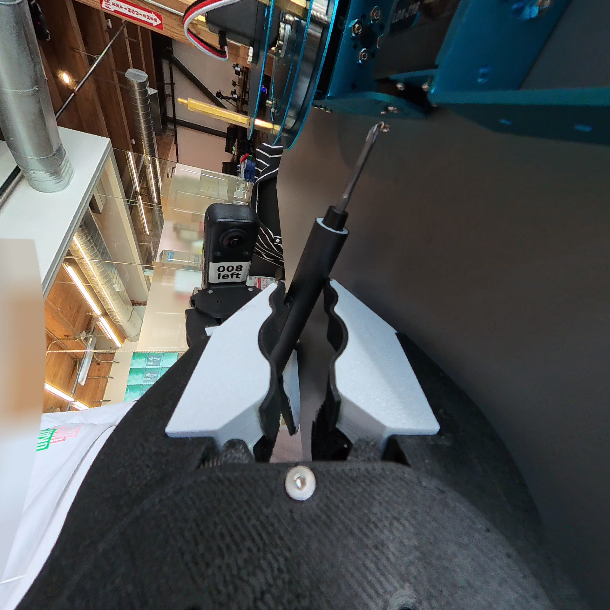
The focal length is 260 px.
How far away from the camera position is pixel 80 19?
4103mm

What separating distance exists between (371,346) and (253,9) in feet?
0.64

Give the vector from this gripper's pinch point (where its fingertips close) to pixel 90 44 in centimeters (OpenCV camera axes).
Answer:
(-363.5, -441.6, 419.0)

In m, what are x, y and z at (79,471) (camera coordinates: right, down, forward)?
(-0.224, 0.165, 0.253)

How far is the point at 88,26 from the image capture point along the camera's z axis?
419.3 centimetres

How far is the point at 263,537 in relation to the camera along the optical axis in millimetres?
43

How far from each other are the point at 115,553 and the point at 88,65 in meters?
6.15

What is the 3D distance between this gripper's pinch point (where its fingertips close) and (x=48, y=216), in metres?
3.34

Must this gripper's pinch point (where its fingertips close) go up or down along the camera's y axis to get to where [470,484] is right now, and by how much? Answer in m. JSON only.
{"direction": "down", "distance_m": 0.051}

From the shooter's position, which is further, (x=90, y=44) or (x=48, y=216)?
(x=90, y=44)

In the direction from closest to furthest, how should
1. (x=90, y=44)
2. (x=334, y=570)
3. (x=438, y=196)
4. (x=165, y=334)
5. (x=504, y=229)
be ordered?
(x=334, y=570) < (x=504, y=229) < (x=438, y=196) < (x=165, y=334) < (x=90, y=44)

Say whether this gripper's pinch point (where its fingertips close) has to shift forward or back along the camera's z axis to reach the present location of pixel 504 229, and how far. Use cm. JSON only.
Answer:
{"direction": "back", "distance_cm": 8.2}

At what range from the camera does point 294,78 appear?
133 mm

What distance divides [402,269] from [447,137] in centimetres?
4.9

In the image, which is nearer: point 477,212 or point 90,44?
point 477,212

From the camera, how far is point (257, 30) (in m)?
0.15

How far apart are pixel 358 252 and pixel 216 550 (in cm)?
13.0

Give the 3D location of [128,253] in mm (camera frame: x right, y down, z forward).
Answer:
(-3012, -880, 4360)

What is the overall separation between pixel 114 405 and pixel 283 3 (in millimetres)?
436

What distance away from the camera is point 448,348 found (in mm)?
85

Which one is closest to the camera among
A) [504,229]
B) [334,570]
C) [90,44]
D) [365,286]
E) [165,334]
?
[334,570]

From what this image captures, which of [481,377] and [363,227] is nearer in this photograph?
[481,377]

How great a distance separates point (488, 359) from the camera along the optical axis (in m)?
0.07

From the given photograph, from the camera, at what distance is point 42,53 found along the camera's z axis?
328.8 cm

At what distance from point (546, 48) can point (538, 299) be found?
0.207 ft

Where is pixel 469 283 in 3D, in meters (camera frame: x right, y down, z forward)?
(0.051, -0.007, 0.080)

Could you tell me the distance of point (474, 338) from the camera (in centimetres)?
7.7
